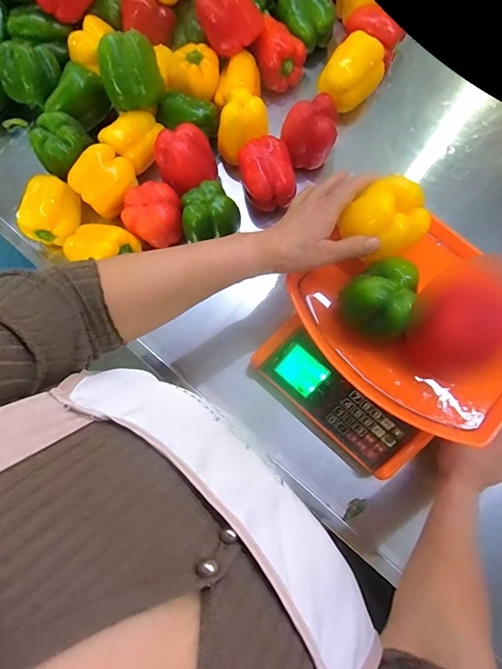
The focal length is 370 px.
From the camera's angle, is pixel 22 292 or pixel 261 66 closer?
pixel 22 292

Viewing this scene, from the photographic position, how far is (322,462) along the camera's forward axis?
1.723ft

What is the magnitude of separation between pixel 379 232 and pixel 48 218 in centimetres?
44.3

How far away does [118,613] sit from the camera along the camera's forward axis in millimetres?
141

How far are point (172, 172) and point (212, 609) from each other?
52.5cm

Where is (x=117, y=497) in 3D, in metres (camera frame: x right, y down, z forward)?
(-0.061, 0.074, 0.169)

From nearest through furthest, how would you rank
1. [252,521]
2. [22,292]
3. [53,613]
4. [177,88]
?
1. [53,613]
2. [252,521]
3. [22,292]
4. [177,88]

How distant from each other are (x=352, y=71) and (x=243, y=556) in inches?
25.18

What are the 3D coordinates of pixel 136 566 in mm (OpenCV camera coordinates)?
(-48, 97, 155)

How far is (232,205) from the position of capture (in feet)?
1.759

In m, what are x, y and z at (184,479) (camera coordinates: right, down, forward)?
(-0.036, 0.078, 0.199)

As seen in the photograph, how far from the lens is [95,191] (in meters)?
0.521

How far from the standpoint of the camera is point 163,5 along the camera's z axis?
0.577 metres

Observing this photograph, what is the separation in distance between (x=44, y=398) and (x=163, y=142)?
448 millimetres

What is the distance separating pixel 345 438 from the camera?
49.3cm

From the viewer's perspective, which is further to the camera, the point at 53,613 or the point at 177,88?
the point at 177,88

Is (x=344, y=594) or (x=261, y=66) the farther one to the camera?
(x=261, y=66)

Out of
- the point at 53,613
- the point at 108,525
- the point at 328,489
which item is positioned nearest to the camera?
the point at 53,613

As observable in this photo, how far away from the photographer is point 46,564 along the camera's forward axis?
13.5 centimetres

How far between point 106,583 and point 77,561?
0.047 ft

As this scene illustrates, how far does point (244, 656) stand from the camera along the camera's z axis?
155mm

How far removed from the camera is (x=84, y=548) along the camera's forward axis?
0.147 meters

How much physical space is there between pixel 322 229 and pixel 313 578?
1.003ft
